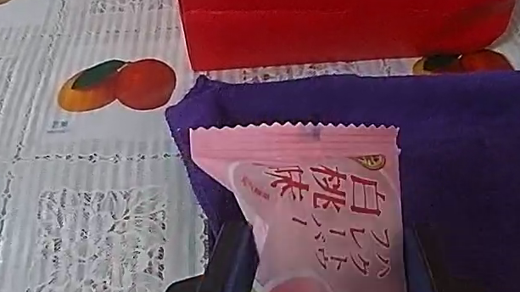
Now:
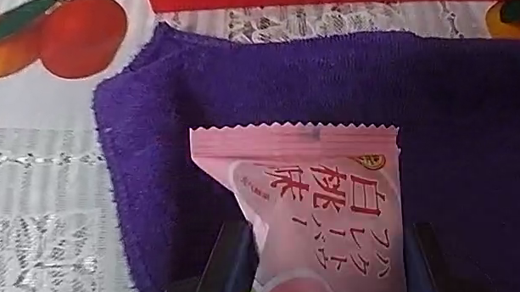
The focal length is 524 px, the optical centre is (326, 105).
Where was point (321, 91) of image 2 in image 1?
[301, 108]
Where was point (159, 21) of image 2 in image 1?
[199, 75]
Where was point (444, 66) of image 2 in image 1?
[374, 92]
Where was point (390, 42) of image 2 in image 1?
[341, 79]
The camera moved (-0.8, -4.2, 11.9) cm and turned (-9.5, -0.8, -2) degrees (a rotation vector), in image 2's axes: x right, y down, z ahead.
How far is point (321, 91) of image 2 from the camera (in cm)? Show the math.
Match in image 1: (301, 108)
Lens distortion: small
With the camera's turn undone = (301, 108) rotated by (9.5, 0.8, 2) degrees = (310, 20)
Shift in y = 20 − 91 = -71 px
Pixels from centre = 20 − 105 = -85 px
Depth = (focal length × move down − pixels from centre × move ahead) ÷ shift = (524 × (-4.2) − (-85) × 11.9) ÷ (-71) = (-2200.8 − (-1011.5)) ÷ (-71) = -1189.3 ÷ (-71) = 16.8 cm
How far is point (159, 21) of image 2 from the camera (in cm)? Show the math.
Match in image 1: (199, 75)
Lens distortion: too large to triangulate
Depth ≈ 21.7 cm
